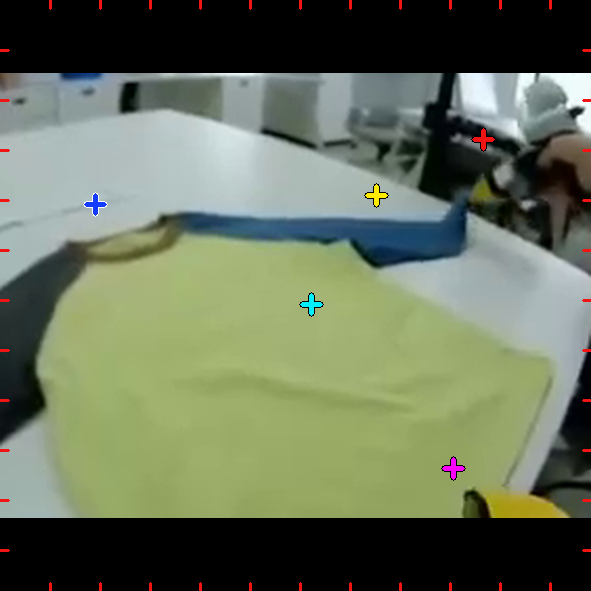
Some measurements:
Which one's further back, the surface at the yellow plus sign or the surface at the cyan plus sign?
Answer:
the surface at the yellow plus sign
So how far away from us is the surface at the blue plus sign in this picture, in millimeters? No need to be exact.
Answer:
538 millimeters
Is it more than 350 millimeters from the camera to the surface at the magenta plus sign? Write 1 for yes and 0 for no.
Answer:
0
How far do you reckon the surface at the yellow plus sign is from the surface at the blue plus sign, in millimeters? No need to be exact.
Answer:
435 millimeters
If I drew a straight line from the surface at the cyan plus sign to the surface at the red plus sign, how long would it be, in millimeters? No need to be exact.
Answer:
614 millimeters
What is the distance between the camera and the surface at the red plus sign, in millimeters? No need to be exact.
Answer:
780 millimeters
